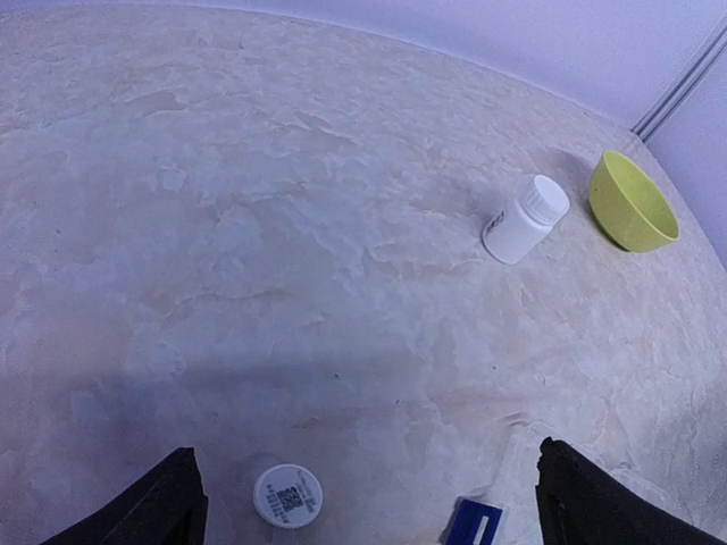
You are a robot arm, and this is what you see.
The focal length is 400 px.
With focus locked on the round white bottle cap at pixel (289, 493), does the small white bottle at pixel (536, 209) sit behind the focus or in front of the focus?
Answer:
Behind the focus
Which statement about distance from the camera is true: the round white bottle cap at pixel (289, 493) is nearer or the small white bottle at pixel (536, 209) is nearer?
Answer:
The round white bottle cap is nearer
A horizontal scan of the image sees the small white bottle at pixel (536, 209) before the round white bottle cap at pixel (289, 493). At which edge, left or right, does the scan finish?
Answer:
Left
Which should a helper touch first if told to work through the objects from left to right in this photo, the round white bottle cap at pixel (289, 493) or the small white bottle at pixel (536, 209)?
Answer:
The round white bottle cap
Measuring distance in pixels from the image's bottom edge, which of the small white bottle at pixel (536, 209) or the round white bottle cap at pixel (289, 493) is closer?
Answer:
The round white bottle cap
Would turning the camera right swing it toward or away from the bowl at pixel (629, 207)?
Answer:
Toward
